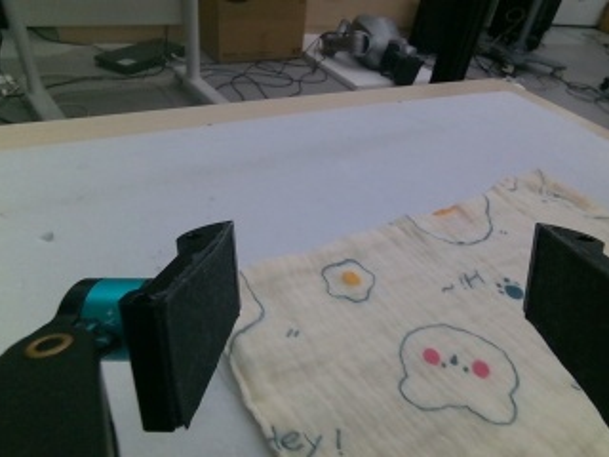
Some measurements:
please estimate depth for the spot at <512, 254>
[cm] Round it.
25
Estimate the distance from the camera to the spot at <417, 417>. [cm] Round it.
16
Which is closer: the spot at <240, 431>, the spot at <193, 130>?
spot at <240, 431>
